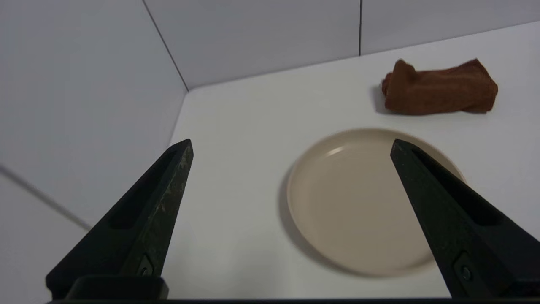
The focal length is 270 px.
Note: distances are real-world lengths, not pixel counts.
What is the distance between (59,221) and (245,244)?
0.683 feet

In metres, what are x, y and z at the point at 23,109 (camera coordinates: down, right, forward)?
(-0.040, -0.243, 0.268)

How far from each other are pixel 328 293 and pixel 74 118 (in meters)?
0.355

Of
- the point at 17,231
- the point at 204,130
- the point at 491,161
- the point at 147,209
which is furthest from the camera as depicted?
the point at 204,130

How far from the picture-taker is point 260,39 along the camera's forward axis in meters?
0.536

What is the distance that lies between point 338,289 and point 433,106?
304 millimetres

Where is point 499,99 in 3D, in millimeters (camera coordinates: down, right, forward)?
(-77, 356, 412)

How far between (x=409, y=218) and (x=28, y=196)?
1.336ft

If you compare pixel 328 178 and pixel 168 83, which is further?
pixel 168 83

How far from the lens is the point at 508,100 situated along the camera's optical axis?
16.02 inches

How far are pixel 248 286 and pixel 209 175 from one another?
0.179m

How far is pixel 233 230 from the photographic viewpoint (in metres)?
0.361

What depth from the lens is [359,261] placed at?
0.994 ft

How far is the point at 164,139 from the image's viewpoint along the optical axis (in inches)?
19.62

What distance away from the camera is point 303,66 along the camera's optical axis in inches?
22.49

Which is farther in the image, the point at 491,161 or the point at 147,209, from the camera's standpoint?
the point at 491,161

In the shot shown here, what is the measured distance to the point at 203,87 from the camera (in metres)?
0.589

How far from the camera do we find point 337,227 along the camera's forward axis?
331 mm

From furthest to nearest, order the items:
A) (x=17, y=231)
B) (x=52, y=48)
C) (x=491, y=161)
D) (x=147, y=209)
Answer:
1. (x=491, y=161)
2. (x=52, y=48)
3. (x=17, y=231)
4. (x=147, y=209)

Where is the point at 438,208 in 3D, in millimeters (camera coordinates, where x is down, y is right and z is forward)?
(19, 55, 86)

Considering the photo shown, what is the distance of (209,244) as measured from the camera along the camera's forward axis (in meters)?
0.356

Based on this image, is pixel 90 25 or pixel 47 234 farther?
pixel 90 25

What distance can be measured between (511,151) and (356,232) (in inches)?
9.35
